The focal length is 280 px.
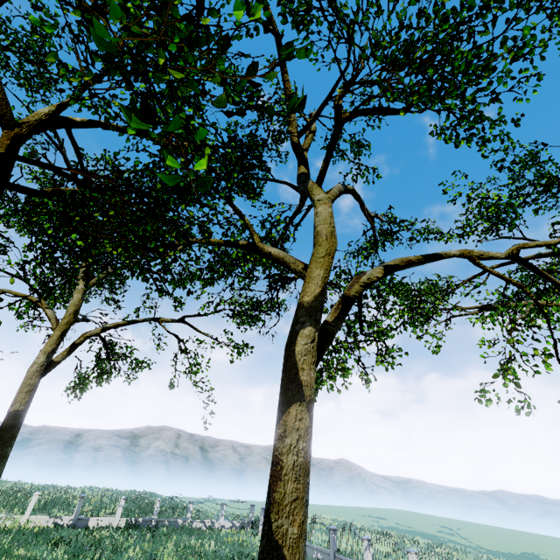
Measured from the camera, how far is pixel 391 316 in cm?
1683

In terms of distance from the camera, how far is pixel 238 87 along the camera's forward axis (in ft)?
14.3

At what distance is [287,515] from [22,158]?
937 centimetres

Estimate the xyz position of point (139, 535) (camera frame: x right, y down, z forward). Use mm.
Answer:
(-10611, 19338, 21156)

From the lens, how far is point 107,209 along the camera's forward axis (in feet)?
24.9

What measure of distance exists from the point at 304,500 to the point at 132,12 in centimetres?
951

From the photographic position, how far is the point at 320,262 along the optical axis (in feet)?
24.2

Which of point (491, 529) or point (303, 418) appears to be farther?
point (491, 529)

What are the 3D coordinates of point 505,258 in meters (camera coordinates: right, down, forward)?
(7.34, -0.70, 9.12)

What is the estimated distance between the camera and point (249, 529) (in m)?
27.4

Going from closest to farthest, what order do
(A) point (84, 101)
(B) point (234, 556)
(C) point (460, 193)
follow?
(A) point (84, 101), (B) point (234, 556), (C) point (460, 193)

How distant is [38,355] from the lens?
17922mm

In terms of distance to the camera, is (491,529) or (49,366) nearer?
(49,366)

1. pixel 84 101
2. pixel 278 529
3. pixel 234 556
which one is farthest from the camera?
pixel 234 556

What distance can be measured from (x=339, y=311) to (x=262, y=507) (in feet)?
94.9

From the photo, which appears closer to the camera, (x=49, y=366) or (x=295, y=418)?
(x=295, y=418)

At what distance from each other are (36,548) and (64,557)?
2.32m

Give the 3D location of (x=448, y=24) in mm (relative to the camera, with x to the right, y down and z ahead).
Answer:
(4190, -6366, 6965)

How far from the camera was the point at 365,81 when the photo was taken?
9.26m

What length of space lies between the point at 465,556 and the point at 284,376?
1343 inches

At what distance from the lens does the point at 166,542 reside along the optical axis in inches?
779

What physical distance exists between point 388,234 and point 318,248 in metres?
14.4

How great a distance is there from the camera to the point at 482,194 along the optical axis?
18.1m
